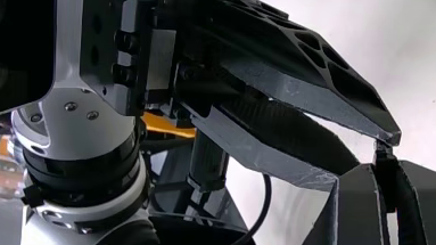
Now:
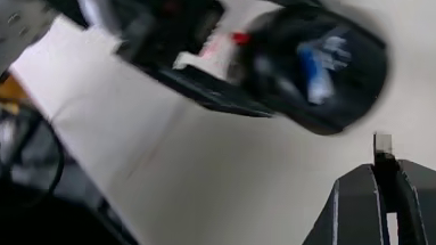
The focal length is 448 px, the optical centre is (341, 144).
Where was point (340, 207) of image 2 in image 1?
on the gripper
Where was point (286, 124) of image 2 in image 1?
out of view
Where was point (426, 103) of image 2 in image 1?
out of view
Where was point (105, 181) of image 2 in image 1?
out of view
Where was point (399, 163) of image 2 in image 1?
on the gripper
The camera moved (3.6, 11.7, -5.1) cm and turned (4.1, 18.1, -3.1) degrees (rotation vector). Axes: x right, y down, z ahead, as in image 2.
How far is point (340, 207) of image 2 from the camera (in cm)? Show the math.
Match in image 1: it moves with the camera, so can't triangulate
Depth ≈ 7.7 cm
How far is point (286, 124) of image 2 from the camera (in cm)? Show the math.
Match in image 1: out of view, so can't triangulate
Depth ≈ 25.4 cm
